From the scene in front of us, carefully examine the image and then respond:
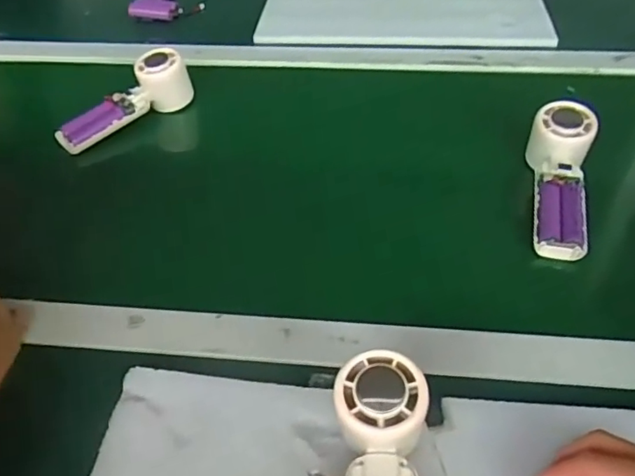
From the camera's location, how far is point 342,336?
442mm

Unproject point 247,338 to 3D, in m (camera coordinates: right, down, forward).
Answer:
(-0.055, 0.078, 0.437)

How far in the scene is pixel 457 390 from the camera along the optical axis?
40.0 cm

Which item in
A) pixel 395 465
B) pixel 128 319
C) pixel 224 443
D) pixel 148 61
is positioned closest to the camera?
pixel 395 465

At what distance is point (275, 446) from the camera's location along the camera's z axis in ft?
1.212

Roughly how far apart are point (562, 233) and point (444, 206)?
0.916 ft

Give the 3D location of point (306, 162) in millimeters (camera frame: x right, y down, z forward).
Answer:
(-18, -121, 892)

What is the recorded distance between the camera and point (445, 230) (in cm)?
76.9

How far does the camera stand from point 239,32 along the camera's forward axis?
0.788 metres

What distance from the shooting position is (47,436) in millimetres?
376

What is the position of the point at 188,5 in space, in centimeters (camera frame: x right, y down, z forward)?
(-19.9, -35.9, 86.7)

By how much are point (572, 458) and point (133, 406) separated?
282 mm

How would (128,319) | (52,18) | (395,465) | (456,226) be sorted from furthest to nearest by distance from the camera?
(52,18)
(456,226)
(128,319)
(395,465)

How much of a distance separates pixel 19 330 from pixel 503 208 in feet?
1.780

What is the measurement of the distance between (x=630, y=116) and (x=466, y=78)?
24.1cm

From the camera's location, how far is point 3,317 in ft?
1.414

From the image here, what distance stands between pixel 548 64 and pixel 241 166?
481 millimetres

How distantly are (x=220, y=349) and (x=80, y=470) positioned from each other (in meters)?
0.122

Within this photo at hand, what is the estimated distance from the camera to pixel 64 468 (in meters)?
0.361

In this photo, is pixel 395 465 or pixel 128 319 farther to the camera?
pixel 128 319

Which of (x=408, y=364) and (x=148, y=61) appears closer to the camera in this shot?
(x=408, y=364)

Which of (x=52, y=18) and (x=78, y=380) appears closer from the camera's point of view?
(x=78, y=380)

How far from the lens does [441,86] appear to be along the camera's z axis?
736 millimetres
